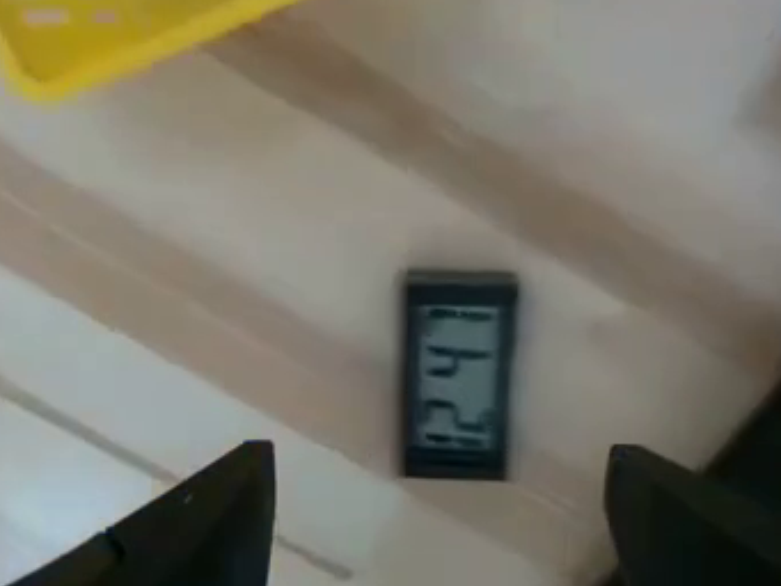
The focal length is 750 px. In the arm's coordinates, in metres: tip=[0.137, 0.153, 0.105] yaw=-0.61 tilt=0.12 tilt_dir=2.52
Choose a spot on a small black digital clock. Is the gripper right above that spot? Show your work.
Small black digital clock: pixel (459, 307)
Going straight down, the gripper lands at: (456, 270)
Offset right in the image ≈ 0.001 m
Offset up in the image ≈ -0.010 m
Image right, in the arm's axes = (cos(yaw), sin(yaw)) = (cos(-0.61), sin(-0.61)) = (0.820, -0.573)
Image up, in the arm's axes = (-sin(yaw), cos(yaw)) = (0.573, 0.820)
Move = offset right × image right + offset up × image up = 0.001 × (0.820, -0.573) + (-0.010) × (0.573, 0.820) = (-0.005, -0.009) m
Target = tip + move = (0.137, 0.153) + (-0.005, -0.009) = (0.132, 0.144) m
Length of the move = √((-0.005)² + (-0.009)²) = 0.010 m
Lined up (within 0.02 m)? 0.010 < 0.02, so yes
